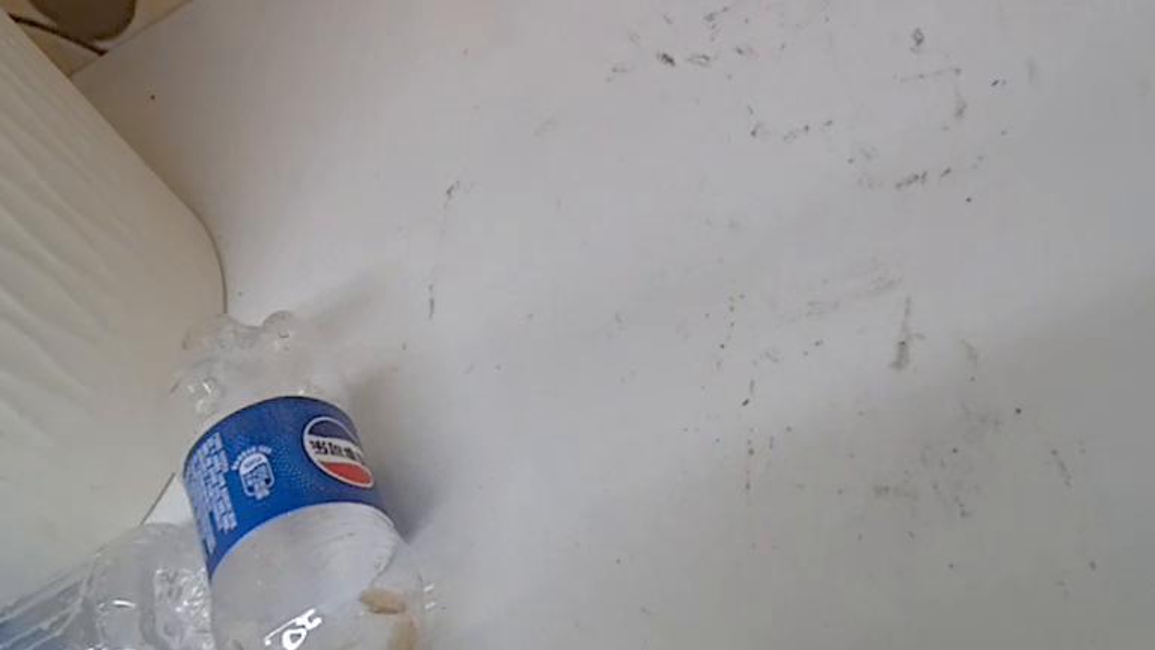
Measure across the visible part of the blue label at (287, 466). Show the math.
Physical size: about 5.3 cm
Edge pixels: (192, 504), (356, 440)
Size in the image = sqrt((356 - 192)^2 + (504 - 440)^2) = 176 px
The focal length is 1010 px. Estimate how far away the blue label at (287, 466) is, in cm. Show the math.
Depth = focal length * physical size / size in the image = 1010 * 5.3 / 176 = 30.4 cm
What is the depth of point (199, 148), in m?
0.503
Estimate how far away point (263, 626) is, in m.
0.289
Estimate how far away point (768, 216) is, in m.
0.336
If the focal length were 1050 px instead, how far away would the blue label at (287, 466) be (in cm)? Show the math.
Depth = focal length * physical size / size in the image = 1050 * 5.3 / 176 = 31.6 cm
